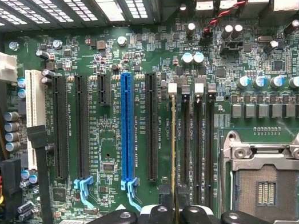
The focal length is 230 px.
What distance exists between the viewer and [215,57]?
0.617 feet

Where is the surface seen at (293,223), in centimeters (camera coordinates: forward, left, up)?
(17.5, -11.8, -9.1)

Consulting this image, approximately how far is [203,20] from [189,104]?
70 millimetres

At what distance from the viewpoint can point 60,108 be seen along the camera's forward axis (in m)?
0.202

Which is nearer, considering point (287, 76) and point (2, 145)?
point (287, 76)

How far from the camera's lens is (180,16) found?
0.627ft

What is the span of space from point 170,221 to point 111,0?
14.3cm

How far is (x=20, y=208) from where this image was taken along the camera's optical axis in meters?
0.200

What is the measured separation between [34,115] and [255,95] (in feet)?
0.613

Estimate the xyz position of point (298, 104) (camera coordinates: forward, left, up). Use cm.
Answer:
(17.8, -12.1, 0.6)

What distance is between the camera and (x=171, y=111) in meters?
0.190

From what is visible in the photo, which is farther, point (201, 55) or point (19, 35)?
point (19, 35)

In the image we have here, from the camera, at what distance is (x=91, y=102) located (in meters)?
0.203

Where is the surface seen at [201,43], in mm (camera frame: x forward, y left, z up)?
(188, -43, 57)

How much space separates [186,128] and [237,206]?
0.260ft

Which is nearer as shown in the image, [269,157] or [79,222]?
[269,157]

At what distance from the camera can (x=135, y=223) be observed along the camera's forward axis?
0.311 feet

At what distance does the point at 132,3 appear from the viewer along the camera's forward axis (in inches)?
6.28

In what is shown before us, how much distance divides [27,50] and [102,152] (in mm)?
115

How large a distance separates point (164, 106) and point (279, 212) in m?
0.131

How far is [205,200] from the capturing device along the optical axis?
0.611ft
